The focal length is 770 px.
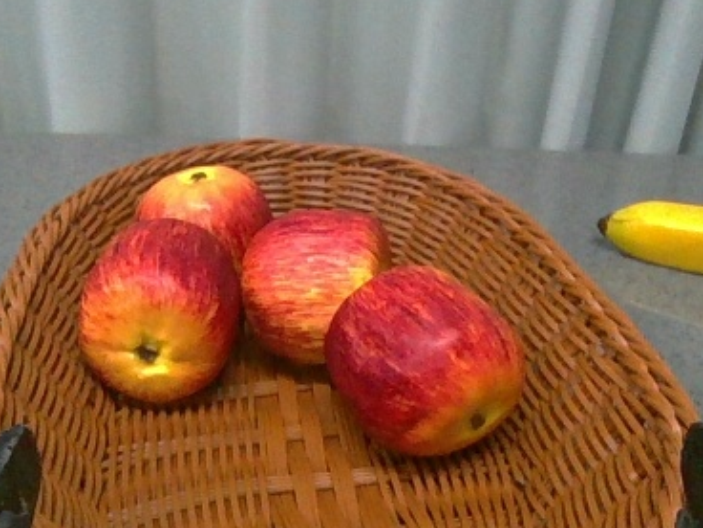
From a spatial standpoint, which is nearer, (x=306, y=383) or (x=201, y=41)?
(x=306, y=383)

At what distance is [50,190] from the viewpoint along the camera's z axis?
529mm

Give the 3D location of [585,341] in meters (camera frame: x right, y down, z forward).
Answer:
(0.090, 0.030, 0.306)

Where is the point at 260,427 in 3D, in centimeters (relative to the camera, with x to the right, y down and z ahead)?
(-3.8, 6.7, 31.1)

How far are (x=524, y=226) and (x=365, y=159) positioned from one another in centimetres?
10.8

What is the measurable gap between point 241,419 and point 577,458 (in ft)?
0.43

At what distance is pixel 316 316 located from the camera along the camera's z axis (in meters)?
0.32

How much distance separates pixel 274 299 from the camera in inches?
12.55

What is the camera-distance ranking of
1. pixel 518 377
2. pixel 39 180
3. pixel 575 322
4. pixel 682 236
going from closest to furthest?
pixel 518 377 → pixel 575 322 → pixel 682 236 → pixel 39 180

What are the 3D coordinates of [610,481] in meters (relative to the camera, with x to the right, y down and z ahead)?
(0.084, 0.071, 0.255)

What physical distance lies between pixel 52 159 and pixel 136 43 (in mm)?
130

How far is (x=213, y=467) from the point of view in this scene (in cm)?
28.7

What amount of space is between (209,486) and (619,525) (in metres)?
0.14

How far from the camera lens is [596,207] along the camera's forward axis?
1.881 feet

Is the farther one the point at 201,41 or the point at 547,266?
the point at 201,41

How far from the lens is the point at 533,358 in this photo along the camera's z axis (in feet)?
1.07

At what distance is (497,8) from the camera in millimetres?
649

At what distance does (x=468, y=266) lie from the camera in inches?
15.48

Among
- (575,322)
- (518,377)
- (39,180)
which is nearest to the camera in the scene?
(518,377)

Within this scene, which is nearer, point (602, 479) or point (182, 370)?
point (602, 479)

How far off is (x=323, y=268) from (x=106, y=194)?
0.435 feet

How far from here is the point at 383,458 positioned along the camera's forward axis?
0.30 m

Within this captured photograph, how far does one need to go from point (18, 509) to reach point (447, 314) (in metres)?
0.20
